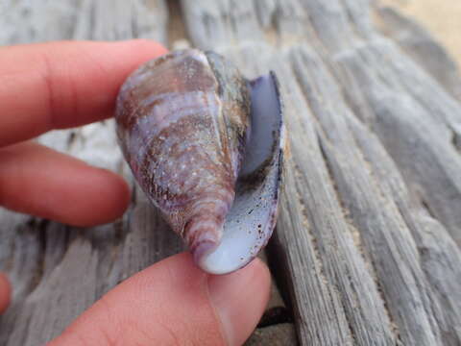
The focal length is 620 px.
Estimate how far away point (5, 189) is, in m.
0.142
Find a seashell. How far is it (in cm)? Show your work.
Location: (206, 153)
Edges: (171, 53), (246, 262)
Apparent size = √((246 − 171)² + (262 − 53)²) = 222 px
Physical size ≈ 4.3 cm
Distance = focal length × physical size ÷ apparent size = 620 × 4.3 ÷ 222 = 12.0 cm
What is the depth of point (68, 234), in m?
0.151
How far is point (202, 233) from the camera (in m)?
0.105
